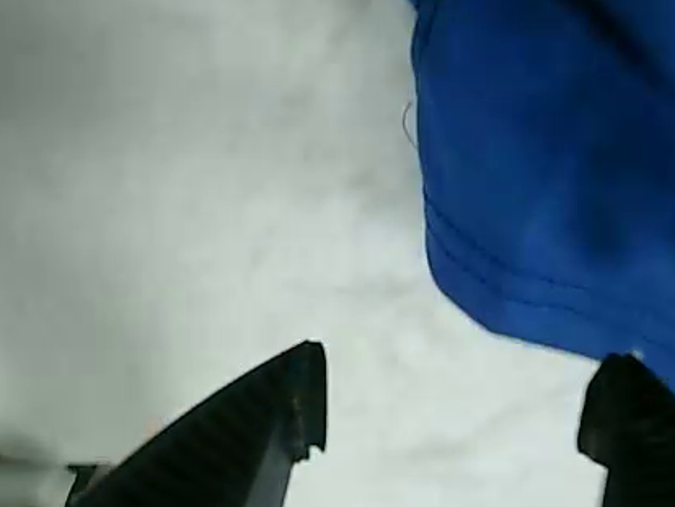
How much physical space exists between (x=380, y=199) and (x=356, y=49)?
0.113ft

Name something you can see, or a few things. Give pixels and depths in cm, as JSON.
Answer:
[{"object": "blue shirt", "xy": [617, 110], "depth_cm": 15.2}]

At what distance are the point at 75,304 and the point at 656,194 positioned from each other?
14.5 cm

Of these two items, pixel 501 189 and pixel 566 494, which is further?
pixel 566 494

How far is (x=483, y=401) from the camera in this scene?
0.642ft

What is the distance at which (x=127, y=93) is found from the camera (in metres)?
0.166

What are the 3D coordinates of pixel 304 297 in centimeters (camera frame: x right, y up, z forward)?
(-0.8, -1.1, 18.6)

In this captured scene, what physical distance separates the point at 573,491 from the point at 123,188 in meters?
0.148

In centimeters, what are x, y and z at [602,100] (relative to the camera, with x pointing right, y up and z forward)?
(5.5, 3.2, 15.1)

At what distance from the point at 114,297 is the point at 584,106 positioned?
0.124 m

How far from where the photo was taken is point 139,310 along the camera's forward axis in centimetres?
19.4

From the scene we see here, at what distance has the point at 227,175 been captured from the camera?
0.565 feet

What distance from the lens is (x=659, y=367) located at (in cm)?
18.0

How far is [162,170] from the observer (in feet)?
0.570

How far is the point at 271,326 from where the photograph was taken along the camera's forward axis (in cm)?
19.2

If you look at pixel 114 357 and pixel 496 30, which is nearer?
pixel 496 30

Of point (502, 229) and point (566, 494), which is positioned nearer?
point (502, 229)

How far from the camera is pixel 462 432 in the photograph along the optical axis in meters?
0.202
